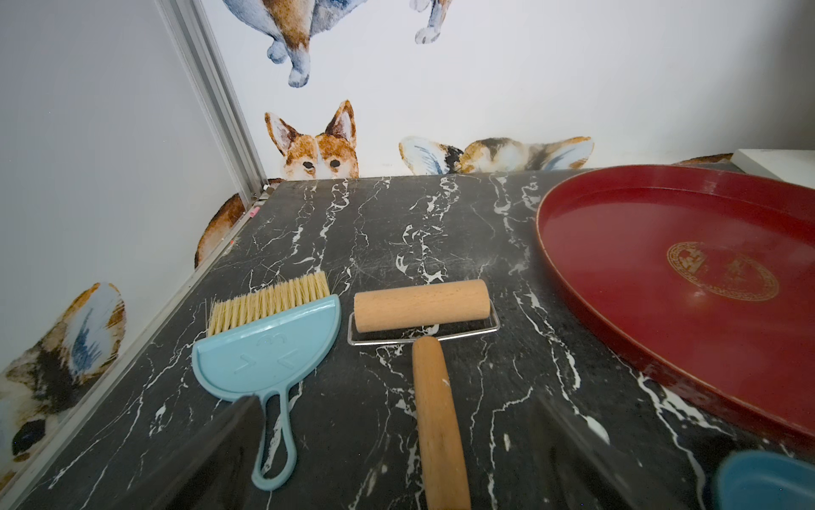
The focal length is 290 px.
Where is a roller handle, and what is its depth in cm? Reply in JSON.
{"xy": [445, 487], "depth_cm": 14.2}
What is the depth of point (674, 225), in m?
0.295
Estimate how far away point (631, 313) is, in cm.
22.5
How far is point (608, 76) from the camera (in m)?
0.371
